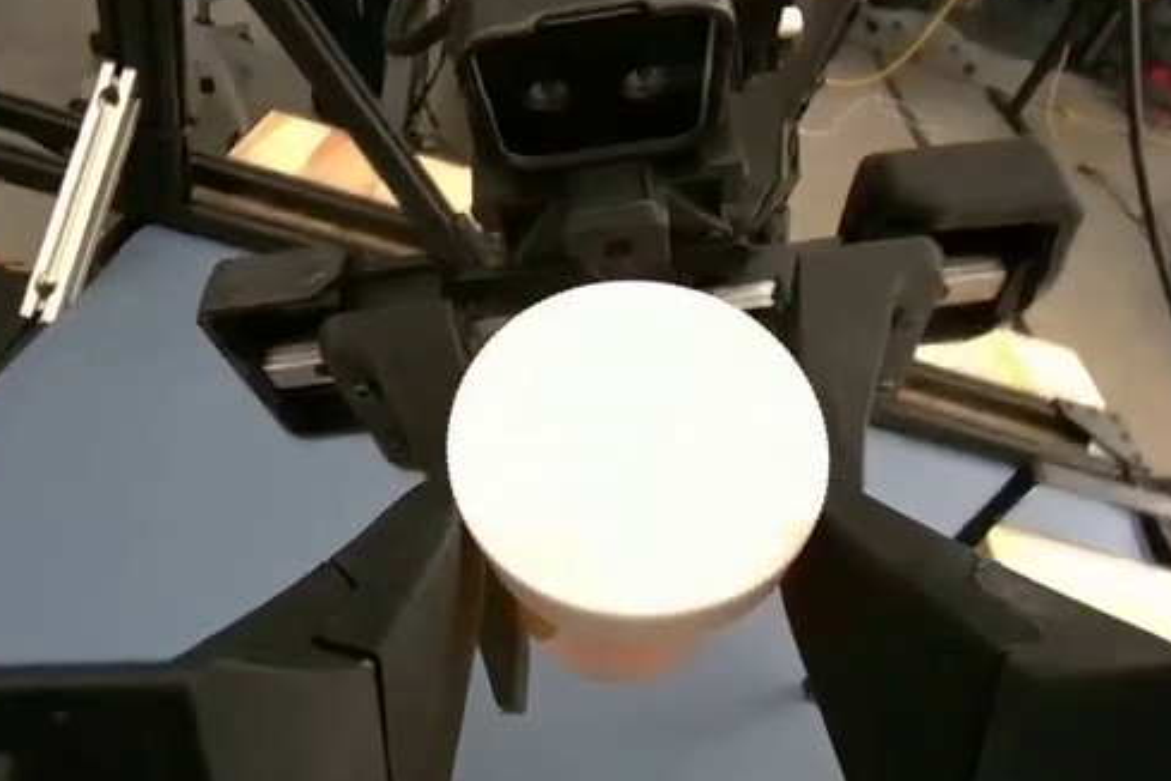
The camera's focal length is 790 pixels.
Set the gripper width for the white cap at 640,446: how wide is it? 4.3 cm
